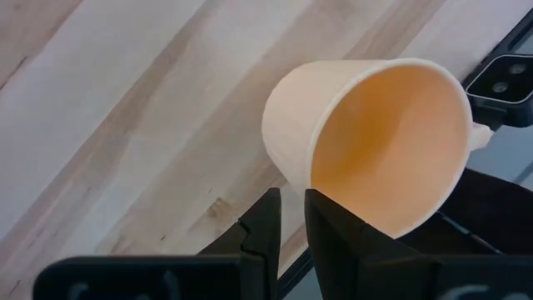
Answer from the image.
The end effector points straight at the white mug after shifting 5.4 centimeters to the right and 0.9 centimeters up.
Measured along the approach axis, the fingertips are short of the white mug by 6.5 centimeters.
